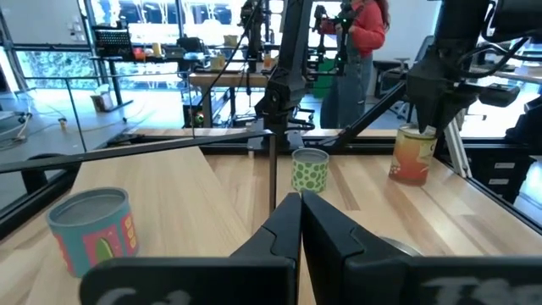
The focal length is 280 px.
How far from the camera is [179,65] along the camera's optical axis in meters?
3.444

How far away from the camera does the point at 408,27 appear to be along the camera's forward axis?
3.523 m

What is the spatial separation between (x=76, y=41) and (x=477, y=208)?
4.395 meters

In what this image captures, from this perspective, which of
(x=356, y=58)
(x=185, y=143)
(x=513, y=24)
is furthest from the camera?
(x=356, y=58)

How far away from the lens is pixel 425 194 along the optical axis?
468mm

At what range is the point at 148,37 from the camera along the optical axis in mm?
3382

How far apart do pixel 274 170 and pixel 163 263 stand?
0.614 feet

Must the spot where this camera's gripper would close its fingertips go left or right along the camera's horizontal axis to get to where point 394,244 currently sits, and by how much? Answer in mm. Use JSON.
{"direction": "right", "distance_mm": 145}

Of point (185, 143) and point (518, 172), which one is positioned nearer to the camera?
point (185, 143)

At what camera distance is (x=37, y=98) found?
3.542 meters

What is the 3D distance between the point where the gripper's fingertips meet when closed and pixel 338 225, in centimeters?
3.6

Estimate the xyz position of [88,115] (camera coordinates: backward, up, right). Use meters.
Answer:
(-3.462, 0.503, -2.358)

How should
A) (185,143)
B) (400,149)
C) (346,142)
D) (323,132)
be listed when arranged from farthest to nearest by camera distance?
(323,132) → (346,142) → (400,149) → (185,143)

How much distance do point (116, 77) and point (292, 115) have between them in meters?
3.680

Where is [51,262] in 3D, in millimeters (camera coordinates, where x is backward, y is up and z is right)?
(-258, -102, -212)

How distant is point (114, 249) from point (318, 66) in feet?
8.036

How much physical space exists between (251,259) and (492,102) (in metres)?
0.457

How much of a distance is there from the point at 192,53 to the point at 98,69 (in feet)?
4.155

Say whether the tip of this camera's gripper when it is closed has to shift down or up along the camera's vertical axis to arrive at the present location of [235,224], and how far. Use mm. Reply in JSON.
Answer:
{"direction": "down", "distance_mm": 61}

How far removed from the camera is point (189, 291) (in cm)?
3.7

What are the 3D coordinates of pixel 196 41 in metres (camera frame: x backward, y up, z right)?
(-3.353, 1.399, -0.942)

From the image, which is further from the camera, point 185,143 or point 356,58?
point 356,58

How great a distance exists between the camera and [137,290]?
0.120ft

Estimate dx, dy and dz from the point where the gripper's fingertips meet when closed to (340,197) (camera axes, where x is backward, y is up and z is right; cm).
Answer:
(-34.6, -5.2, 10.1)

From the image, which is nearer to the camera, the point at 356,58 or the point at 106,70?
the point at 356,58

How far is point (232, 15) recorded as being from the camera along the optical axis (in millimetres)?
3305

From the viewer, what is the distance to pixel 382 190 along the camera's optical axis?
1.575 feet
